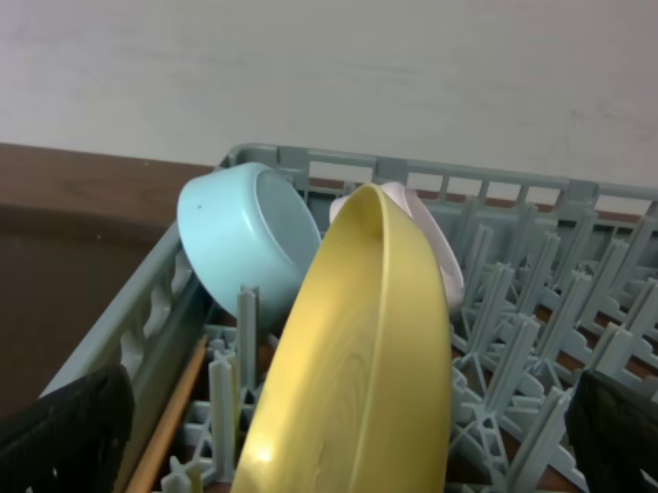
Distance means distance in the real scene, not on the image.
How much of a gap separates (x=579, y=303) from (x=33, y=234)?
47.6 cm

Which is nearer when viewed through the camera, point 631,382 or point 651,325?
point 631,382

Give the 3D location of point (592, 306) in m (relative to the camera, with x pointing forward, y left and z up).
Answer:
(0.366, -0.223, -0.051)

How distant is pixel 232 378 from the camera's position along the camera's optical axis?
0.204 metres

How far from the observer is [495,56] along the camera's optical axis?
52.8 centimetres

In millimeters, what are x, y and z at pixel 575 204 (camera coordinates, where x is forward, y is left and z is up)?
(430, -244, 41)

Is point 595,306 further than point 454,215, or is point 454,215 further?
point 454,215

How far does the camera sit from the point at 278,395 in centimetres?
22.4

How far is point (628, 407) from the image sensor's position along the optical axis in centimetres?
7.5

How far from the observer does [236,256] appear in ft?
0.883

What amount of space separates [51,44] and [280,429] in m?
0.565

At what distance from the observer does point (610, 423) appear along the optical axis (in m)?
0.079

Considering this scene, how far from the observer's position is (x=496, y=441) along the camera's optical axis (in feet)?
0.870

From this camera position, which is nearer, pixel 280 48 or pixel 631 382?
pixel 631 382

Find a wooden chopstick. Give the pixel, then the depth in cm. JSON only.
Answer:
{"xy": [170, 408], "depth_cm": 25.5}

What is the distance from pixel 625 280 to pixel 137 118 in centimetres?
59.5

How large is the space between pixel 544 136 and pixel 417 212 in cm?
36.3

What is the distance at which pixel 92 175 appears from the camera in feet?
1.827

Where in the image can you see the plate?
[365,341]
